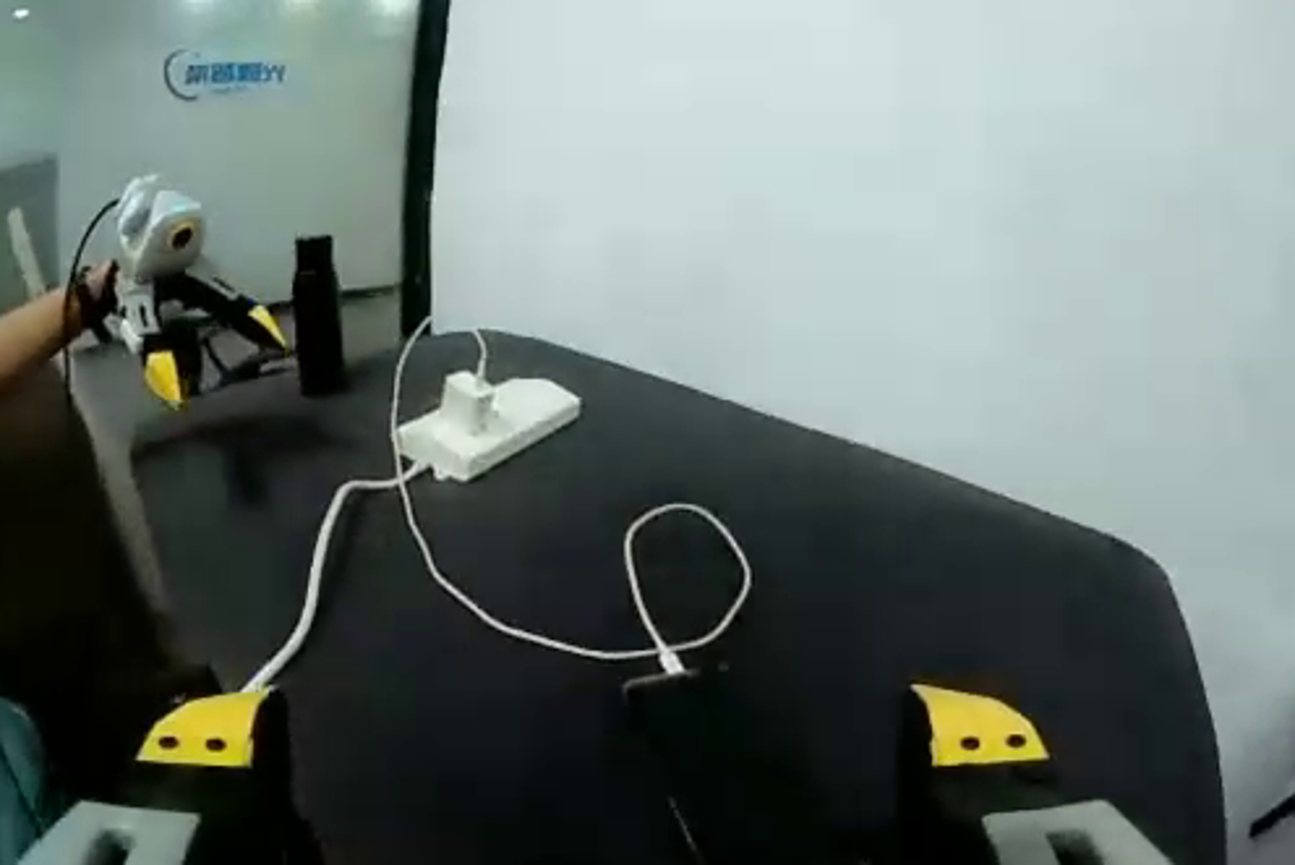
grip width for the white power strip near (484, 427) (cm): 10
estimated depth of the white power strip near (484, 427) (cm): 53
